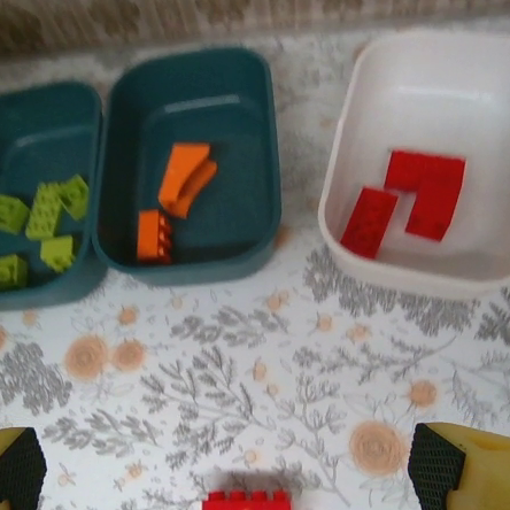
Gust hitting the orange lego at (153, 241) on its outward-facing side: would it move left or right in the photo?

right

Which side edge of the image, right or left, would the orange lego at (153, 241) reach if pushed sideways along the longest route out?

right

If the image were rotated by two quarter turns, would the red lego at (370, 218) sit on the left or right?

left

